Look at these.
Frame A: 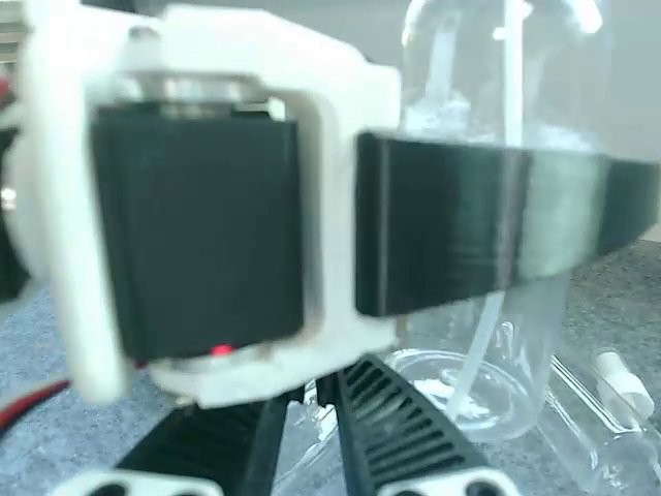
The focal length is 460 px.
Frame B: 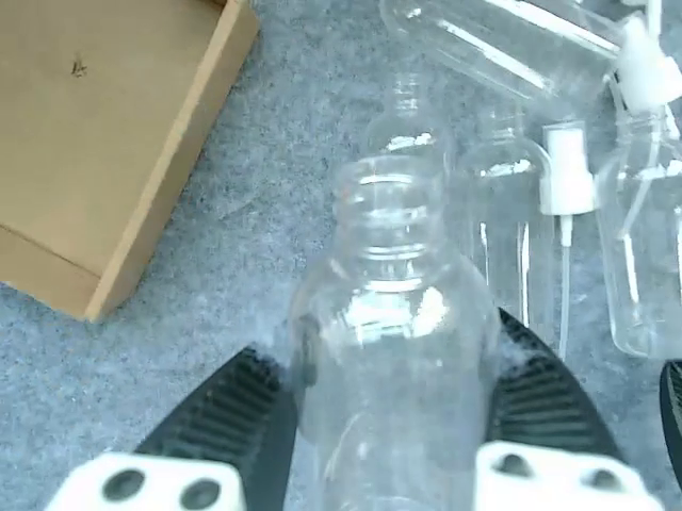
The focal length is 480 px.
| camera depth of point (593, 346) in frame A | 30 cm |
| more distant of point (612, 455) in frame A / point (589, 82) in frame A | point (589, 82) in frame A |
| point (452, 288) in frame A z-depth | 6 cm |
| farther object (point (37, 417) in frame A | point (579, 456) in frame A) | point (37, 417) in frame A |
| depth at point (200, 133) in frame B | 22 cm |
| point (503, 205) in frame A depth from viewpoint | 6 cm |
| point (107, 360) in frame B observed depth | 26 cm |
